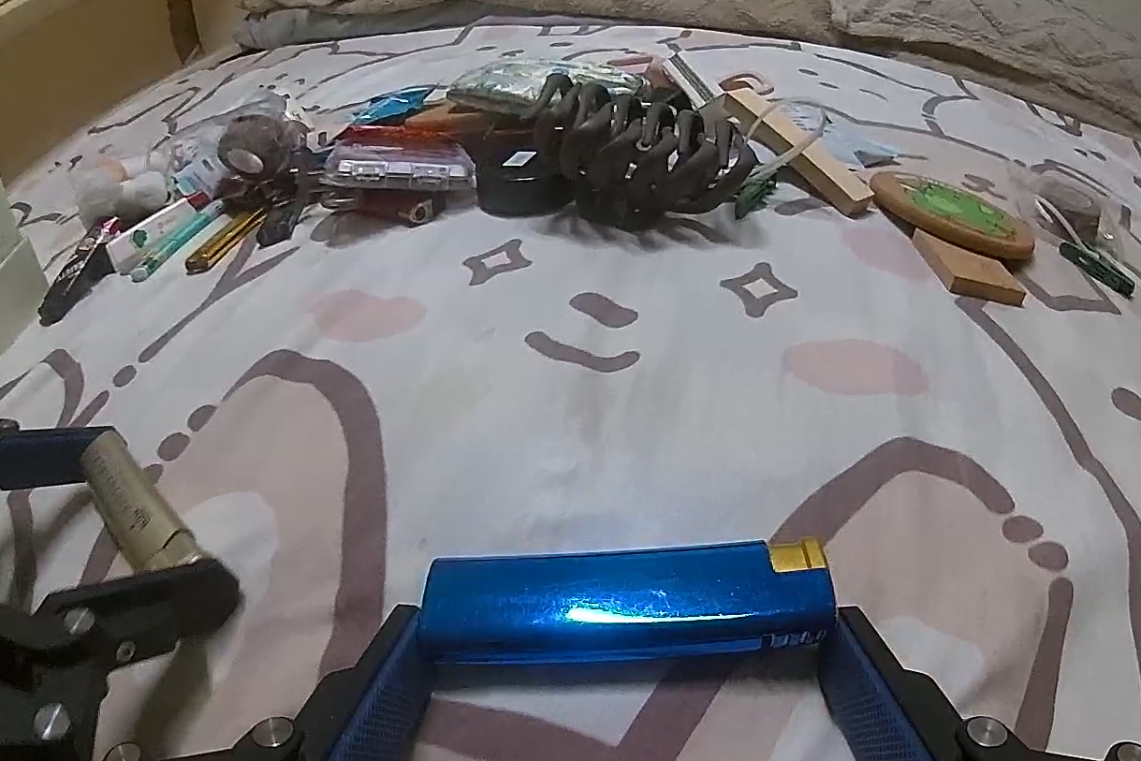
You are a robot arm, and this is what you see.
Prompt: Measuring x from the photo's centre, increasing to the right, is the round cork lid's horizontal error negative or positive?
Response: Positive

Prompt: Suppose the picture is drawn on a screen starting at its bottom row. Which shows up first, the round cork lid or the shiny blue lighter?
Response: The shiny blue lighter

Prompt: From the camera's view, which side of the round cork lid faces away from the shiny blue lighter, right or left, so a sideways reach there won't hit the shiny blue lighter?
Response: Right

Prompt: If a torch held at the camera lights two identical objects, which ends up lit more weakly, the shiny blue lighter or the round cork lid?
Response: The round cork lid

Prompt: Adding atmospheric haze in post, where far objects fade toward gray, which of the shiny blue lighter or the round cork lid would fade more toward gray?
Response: The round cork lid

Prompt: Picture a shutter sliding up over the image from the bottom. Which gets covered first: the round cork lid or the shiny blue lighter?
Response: The shiny blue lighter

